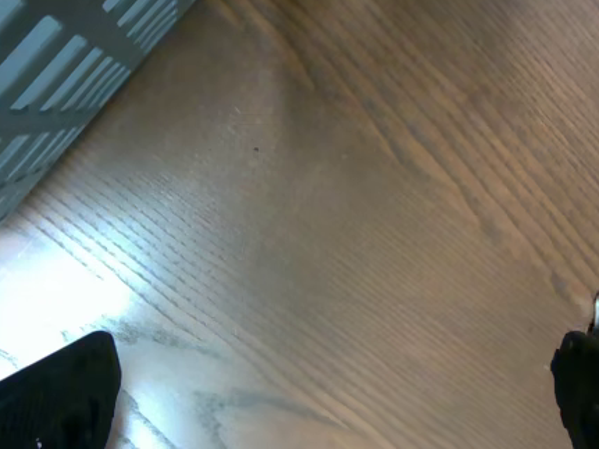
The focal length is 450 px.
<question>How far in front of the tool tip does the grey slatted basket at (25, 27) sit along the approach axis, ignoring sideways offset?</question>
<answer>Roughly 0.048 meters.</answer>
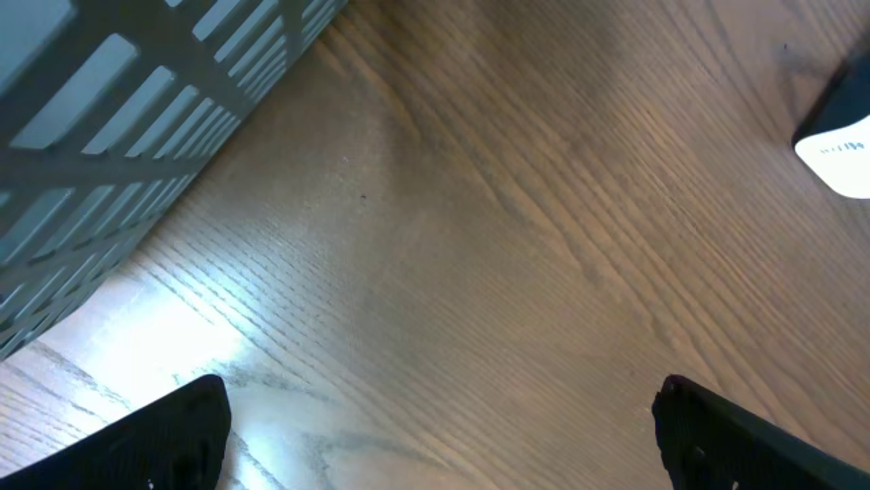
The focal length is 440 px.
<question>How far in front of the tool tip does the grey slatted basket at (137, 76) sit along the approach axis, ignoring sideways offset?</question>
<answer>Roughly 0.047 meters.</answer>
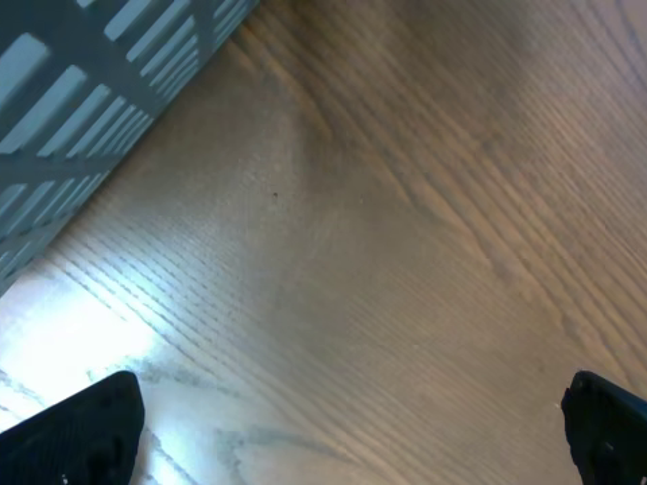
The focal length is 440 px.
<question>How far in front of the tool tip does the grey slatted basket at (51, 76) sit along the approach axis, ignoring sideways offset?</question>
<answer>Roughly 0.048 meters.</answer>
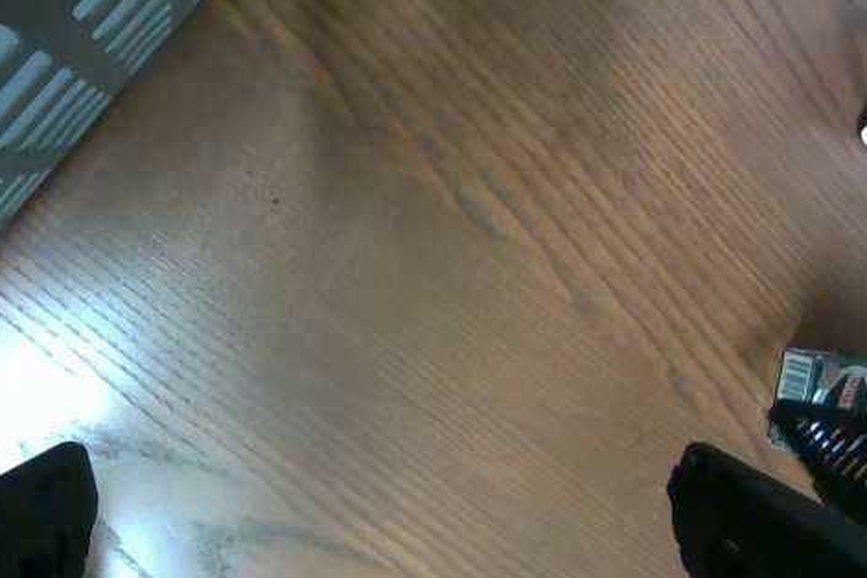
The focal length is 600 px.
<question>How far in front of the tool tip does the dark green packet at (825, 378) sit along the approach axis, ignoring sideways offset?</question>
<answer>Roughly 0.231 meters.</answer>
